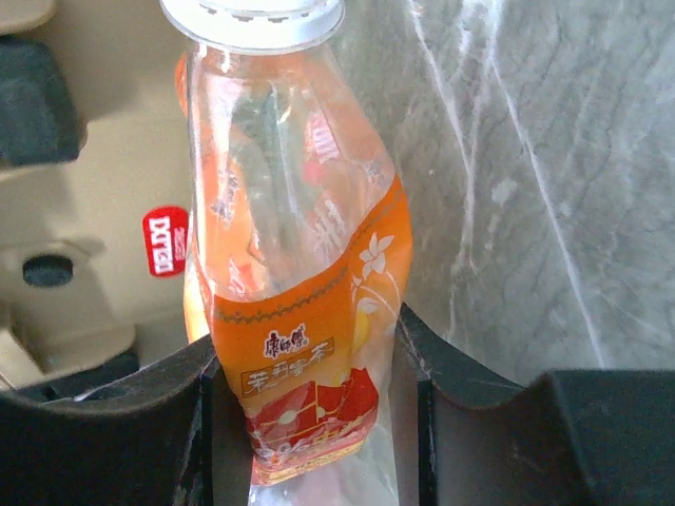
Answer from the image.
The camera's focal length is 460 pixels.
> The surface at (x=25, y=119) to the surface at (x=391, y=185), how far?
Around 124 mm.
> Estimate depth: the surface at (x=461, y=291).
That's 137 mm.
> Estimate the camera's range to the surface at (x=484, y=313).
That's 129 mm.
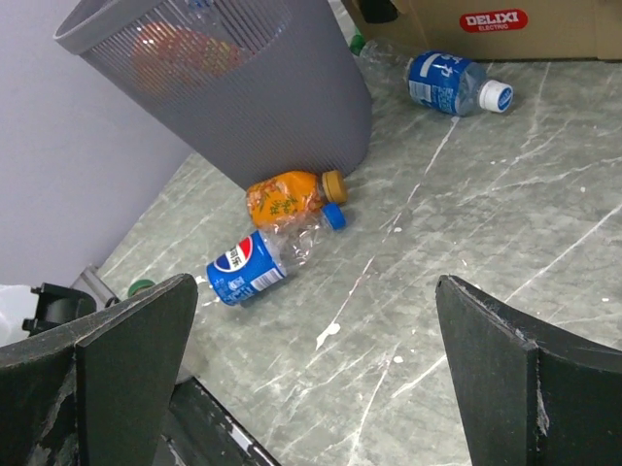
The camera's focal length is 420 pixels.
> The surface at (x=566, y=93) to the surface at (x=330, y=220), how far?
Around 287 mm.
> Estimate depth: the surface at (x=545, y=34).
That's 432 mm.
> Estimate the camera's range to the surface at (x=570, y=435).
That's 64 mm.
